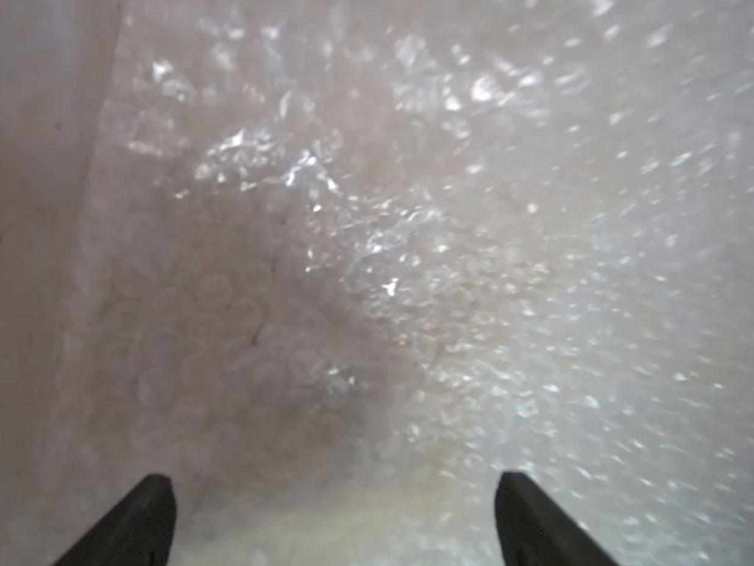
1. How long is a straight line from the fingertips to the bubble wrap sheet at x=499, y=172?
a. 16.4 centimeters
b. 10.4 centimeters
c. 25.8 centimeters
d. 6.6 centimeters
b. 10.4 centimeters
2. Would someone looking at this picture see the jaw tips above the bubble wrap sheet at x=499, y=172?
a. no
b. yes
a. no
